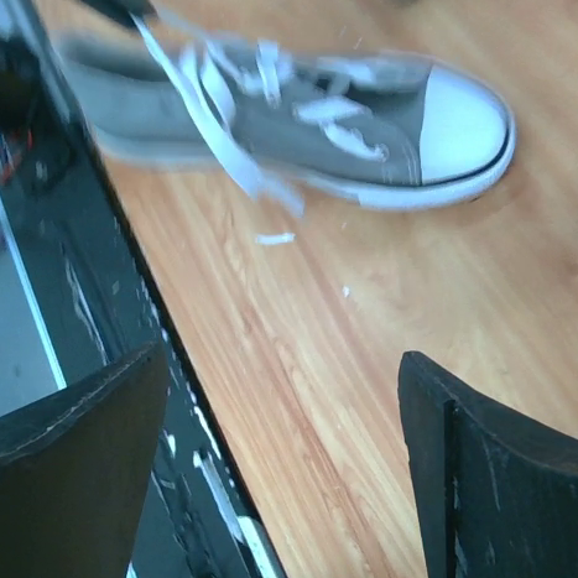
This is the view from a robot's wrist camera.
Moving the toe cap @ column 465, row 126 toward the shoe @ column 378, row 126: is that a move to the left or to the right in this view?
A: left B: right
A: left
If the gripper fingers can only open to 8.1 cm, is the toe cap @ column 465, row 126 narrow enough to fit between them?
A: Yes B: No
A: Yes
